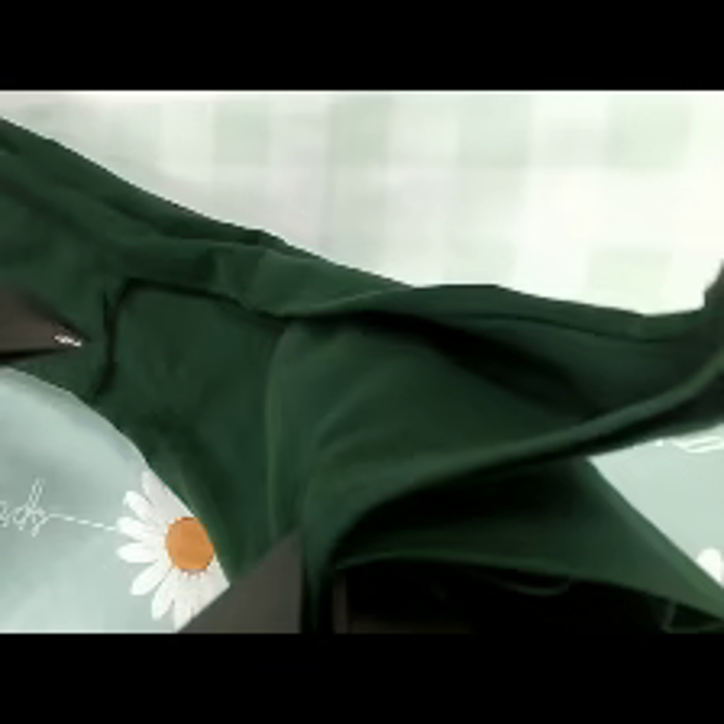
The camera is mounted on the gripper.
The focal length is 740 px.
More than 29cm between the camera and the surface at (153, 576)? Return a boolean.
true

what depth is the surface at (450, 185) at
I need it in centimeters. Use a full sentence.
In camera coordinates, the surface at (450, 185) has a depth of 42.8cm.

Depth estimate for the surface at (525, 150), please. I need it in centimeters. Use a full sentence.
From the lens, the surface at (525, 150) is about 41.1cm away.

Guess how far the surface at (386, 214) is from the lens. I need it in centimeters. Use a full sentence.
The distance between the lens and the surface at (386, 214) is 44.5cm.

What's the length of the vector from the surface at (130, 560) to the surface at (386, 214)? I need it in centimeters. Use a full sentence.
The distance from the surface at (130, 560) to the surface at (386, 214) is 29.9cm.

